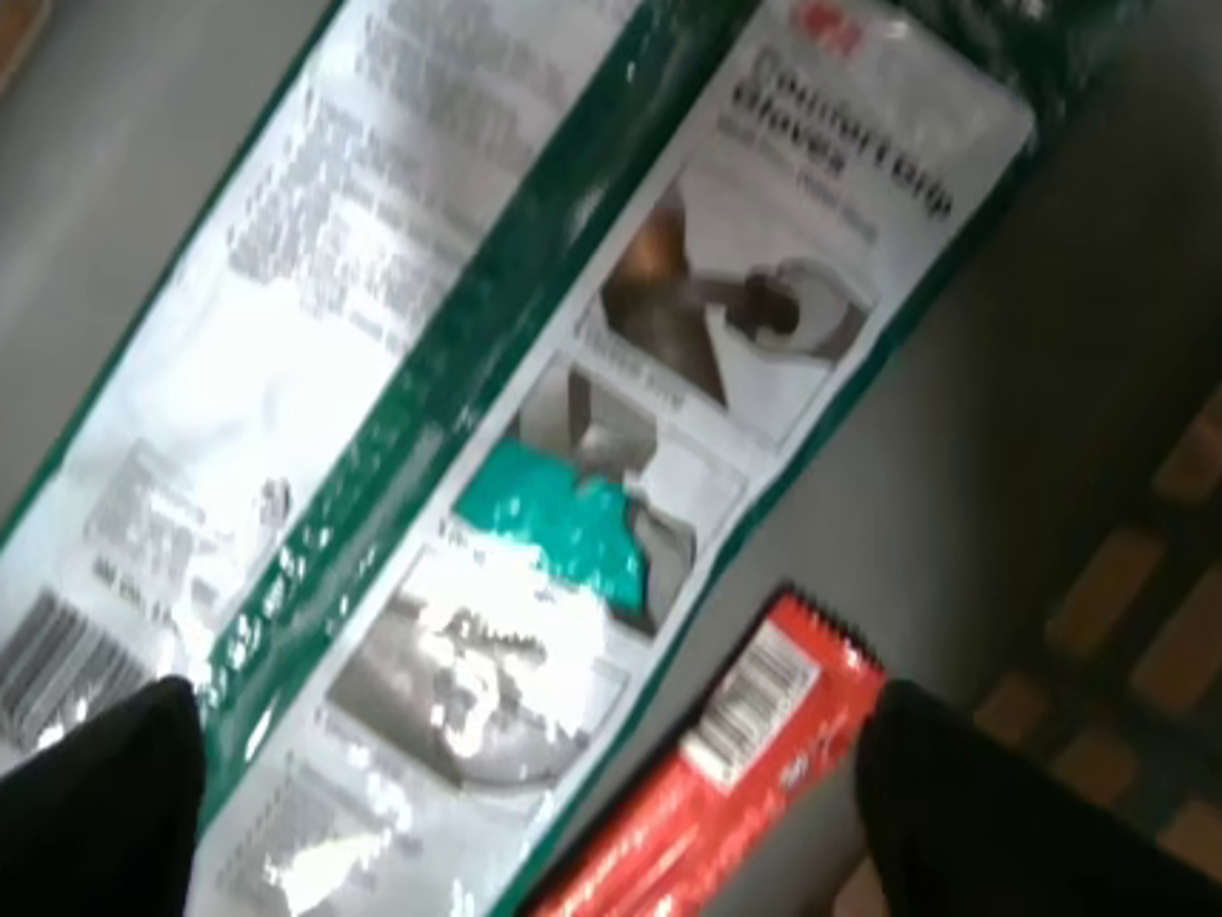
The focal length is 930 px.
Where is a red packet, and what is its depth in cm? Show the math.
Location: (792, 701)
Endpoints: (669, 754), (767, 832)
Size in the image = √((767 − 669)² + (832 − 754)²) = 125 px
Actual size ≈ 2.7 cm
Depth = focal length × actual size ÷ size in the image = 930 × 2.7 ÷ 125 = 20.1 cm
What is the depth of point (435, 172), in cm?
18.5
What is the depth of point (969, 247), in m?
0.191
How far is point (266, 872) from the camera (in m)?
0.198
